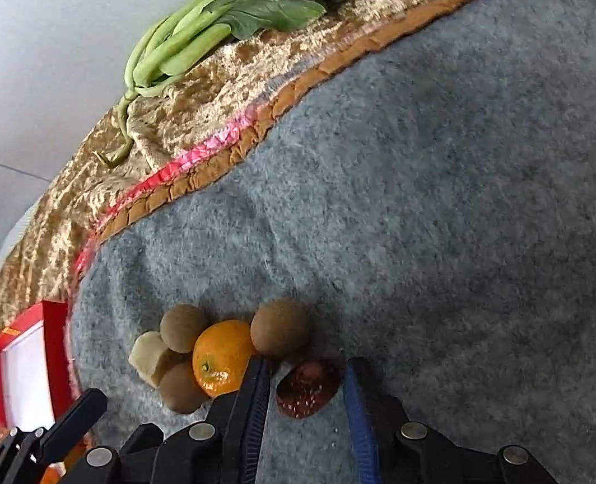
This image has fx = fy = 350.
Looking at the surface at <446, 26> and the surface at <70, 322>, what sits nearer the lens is the surface at <446, 26>.
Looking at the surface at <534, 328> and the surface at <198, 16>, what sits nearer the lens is the surface at <534, 328>.
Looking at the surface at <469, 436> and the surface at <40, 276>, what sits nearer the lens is the surface at <469, 436>.
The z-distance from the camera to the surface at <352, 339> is 4.4 inches.
